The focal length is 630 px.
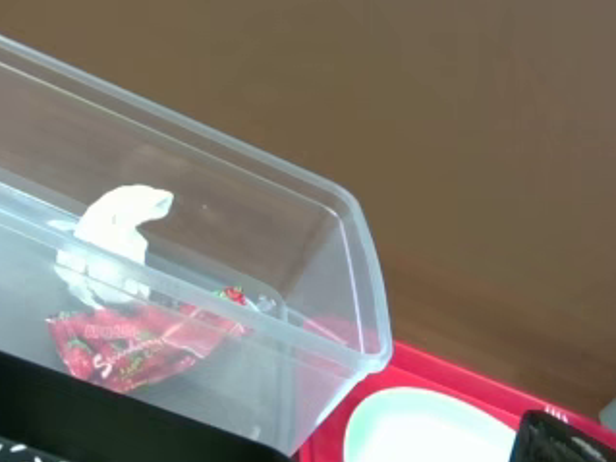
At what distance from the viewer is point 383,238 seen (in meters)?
0.664

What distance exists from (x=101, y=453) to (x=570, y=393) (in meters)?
0.447

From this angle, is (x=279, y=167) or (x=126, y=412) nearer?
(x=126, y=412)

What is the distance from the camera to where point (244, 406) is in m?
0.286

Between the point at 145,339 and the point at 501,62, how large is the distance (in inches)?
17.53

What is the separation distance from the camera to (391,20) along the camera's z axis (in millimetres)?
561

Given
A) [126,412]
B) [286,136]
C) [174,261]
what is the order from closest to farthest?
[126,412], [174,261], [286,136]

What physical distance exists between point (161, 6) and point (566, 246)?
1.526ft

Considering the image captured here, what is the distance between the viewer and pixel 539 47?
1.909 ft

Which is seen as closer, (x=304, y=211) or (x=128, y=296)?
(x=128, y=296)

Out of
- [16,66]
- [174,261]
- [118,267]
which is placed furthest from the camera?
[174,261]

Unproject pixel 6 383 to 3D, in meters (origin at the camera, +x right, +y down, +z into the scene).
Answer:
(-0.129, 0.066, 0.254)

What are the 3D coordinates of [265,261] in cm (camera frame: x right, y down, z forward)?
(-3.1, 2.2, 44.6)

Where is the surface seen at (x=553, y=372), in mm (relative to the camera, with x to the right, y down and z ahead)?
(217, 126, 602)

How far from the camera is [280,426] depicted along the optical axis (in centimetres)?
29.4

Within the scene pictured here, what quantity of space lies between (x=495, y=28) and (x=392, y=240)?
0.223m

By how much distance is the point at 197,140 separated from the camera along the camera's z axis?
0.402m

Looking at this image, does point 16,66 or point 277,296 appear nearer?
point 16,66

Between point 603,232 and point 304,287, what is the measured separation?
15.25 inches

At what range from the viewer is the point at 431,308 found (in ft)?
1.946

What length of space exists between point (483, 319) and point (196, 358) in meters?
0.417

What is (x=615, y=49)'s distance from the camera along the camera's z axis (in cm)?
58.7

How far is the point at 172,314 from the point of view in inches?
10.13
